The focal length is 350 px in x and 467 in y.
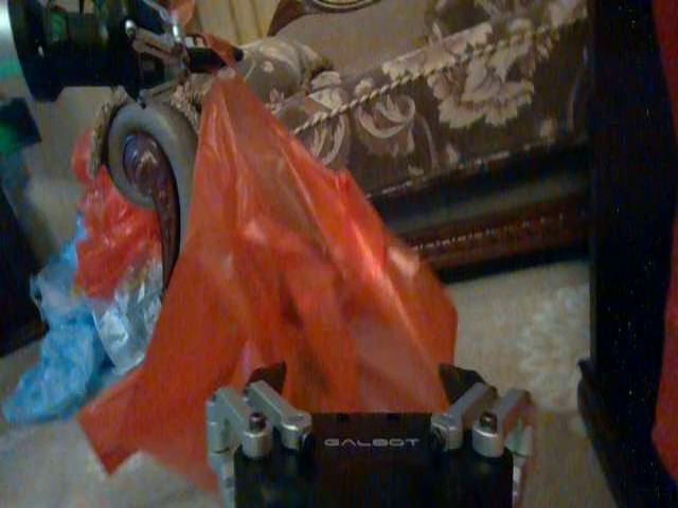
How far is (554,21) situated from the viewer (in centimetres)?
66.3

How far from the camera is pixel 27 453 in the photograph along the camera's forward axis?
3.131ft

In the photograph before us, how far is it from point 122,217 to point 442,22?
1.263m

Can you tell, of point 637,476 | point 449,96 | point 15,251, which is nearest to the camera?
point 637,476

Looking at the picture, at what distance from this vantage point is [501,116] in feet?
2.281

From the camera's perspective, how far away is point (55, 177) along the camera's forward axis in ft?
6.630

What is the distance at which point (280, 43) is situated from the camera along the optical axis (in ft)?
3.983

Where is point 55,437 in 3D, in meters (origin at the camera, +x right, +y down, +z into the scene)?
(-0.819, 0.377, 0.976)

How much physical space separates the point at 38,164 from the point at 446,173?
2368mm

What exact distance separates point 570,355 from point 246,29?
2413mm

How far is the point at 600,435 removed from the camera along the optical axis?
1.612 ft

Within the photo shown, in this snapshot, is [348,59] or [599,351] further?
[348,59]

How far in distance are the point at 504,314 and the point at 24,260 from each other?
2471 mm

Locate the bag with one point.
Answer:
[286,276]

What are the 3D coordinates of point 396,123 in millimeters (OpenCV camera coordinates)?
(119, -227, 754)

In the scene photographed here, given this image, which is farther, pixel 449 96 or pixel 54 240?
pixel 54 240

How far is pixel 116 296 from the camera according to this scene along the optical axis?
1.152 metres

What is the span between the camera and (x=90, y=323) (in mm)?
1127
